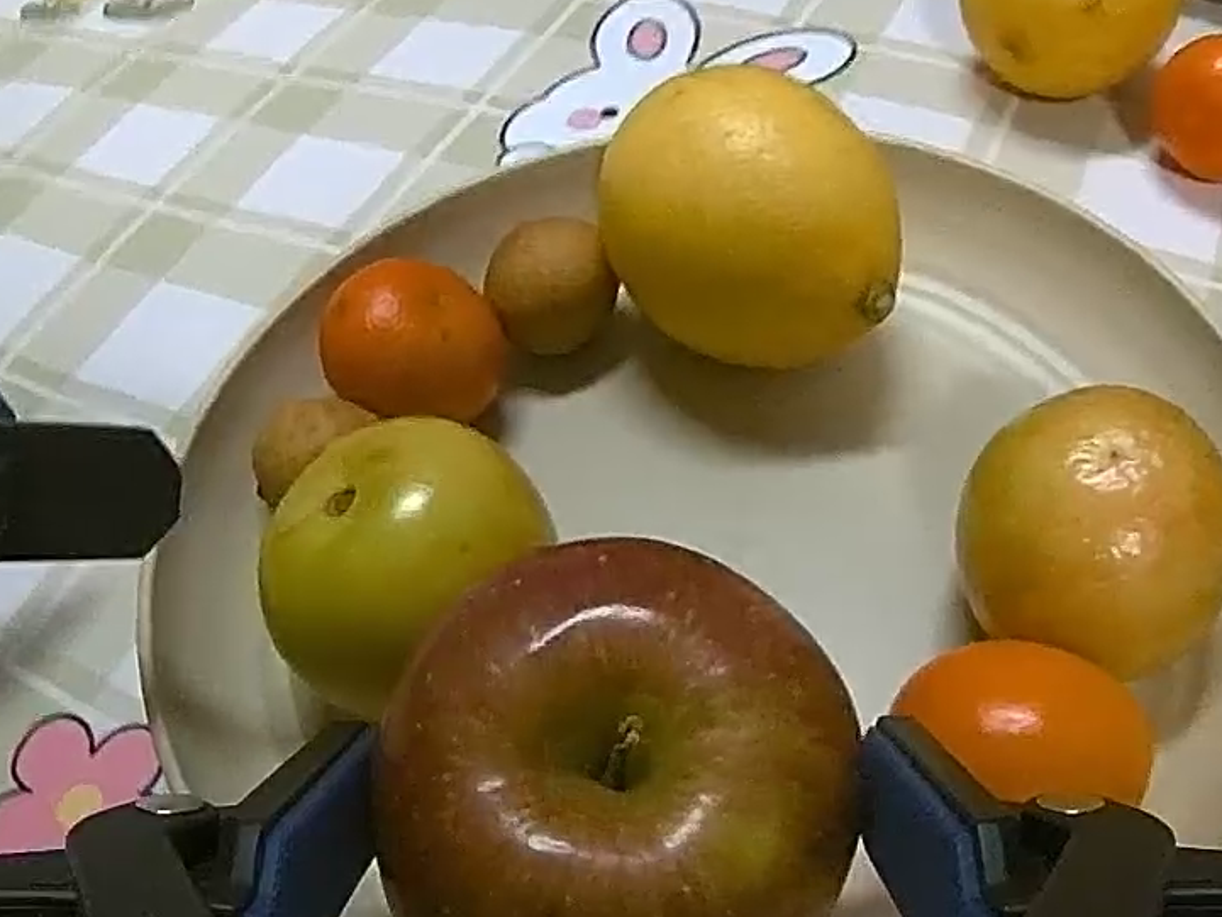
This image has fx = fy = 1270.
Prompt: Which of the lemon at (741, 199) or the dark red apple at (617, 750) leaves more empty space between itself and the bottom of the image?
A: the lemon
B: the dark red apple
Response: A

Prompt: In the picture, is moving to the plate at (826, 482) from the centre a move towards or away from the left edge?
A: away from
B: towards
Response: A

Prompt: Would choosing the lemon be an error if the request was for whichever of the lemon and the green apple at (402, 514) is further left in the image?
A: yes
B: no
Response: A

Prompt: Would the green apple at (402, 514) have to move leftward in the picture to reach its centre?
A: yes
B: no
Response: B

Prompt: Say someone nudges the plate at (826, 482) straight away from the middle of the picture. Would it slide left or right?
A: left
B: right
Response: B

